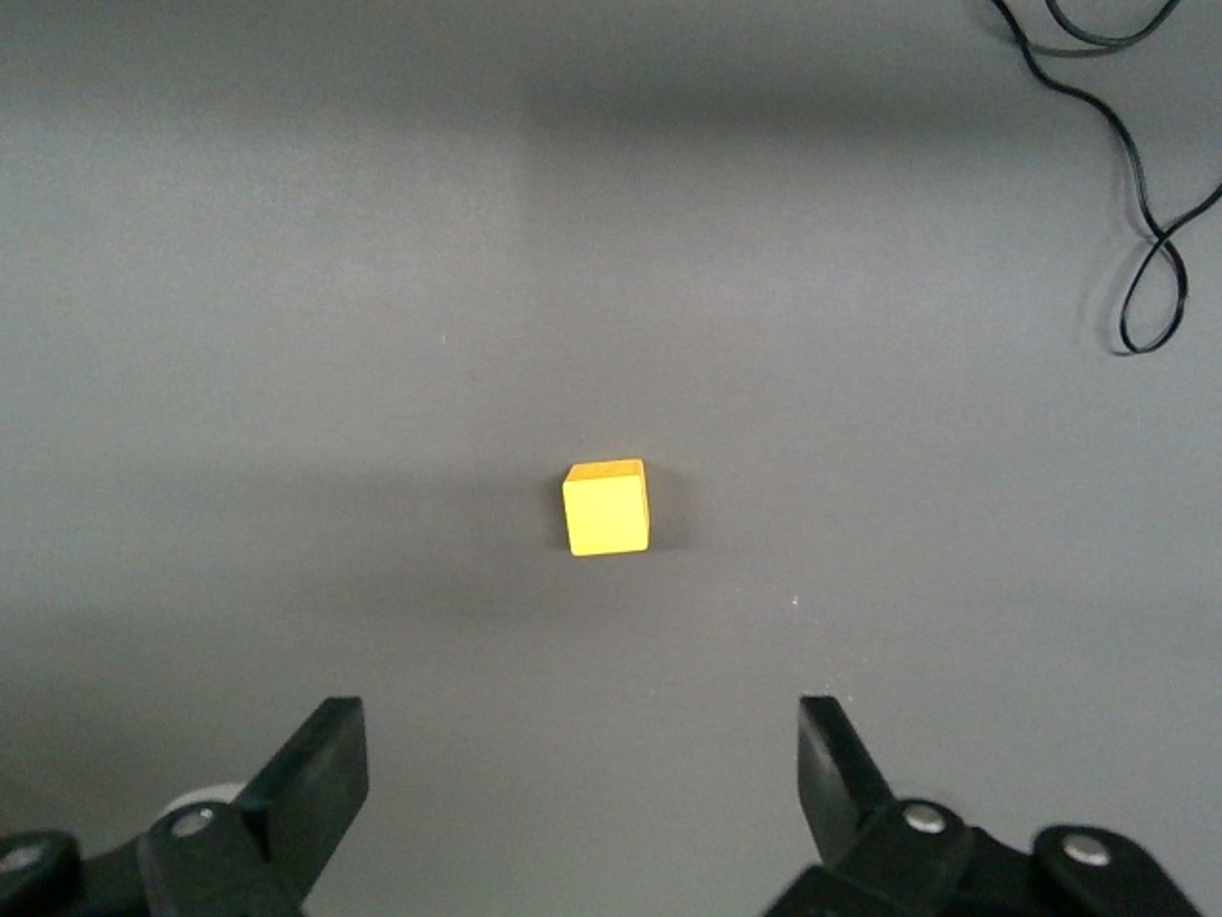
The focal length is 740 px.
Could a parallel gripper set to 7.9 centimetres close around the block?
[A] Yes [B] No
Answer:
[A] Yes
